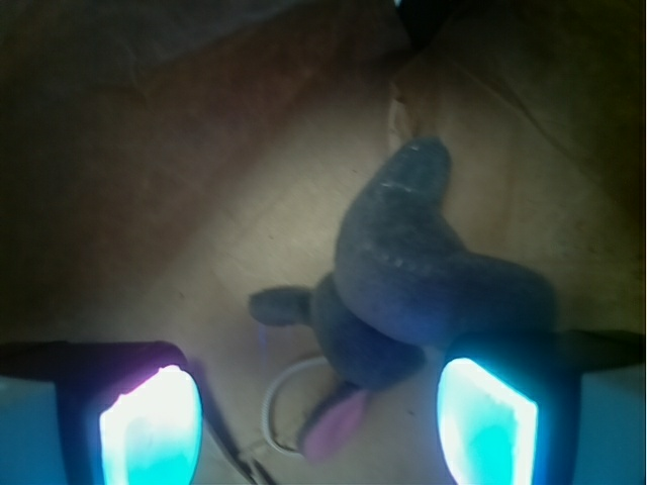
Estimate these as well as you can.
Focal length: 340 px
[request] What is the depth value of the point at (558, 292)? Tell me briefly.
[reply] The point at (558, 292) appears at a camera distance of 9.2 centimeters.
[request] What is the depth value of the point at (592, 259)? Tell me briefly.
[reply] The point at (592, 259) appears at a camera distance of 9.0 centimeters.
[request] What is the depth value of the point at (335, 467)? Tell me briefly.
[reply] The point at (335, 467) appears at a camera distance of 10.3 centimeters.
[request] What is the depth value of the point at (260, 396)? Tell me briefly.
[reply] The point at (260, 396) appears at a camera distance of 10.5 centimeters.
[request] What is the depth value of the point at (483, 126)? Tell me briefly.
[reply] The point at (483, 126) appears at a camera distance of 9.6 centimeters.
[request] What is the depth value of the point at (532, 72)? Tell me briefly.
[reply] The point at (532, 72) appears at a camera distance of 9.2 centimeters.
